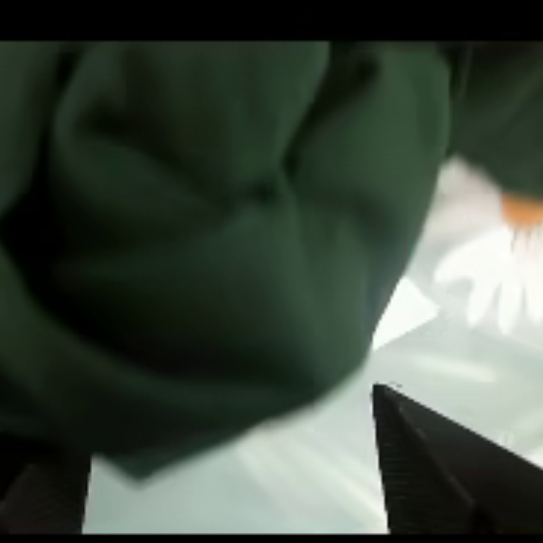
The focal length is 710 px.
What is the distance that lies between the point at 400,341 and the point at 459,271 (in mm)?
40

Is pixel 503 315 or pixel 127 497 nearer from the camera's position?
pixel 127 497

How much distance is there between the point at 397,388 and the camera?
29.9 cm

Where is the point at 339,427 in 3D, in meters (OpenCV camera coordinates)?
(0.028, 0.064, 0.287)

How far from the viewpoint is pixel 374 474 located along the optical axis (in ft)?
0.990

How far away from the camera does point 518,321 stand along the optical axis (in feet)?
1.079

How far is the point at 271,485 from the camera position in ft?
0.904

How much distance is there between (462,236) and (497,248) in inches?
0.89

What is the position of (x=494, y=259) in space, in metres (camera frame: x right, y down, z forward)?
(0.097, -0.005, 0.312)

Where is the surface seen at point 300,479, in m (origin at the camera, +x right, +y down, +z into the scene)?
(0.012, 0.084, 0.282)

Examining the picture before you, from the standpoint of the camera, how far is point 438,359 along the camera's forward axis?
30.8cm

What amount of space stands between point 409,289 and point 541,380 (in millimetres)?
105

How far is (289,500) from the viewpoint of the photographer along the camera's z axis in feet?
0.923

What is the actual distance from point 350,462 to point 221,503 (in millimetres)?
60

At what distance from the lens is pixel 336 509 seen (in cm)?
29.6

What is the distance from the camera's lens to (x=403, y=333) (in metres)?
0.295

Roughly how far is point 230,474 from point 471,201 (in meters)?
0.148

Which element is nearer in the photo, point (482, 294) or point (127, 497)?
point (127, 497)

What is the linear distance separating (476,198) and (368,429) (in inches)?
4.21

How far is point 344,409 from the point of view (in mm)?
287
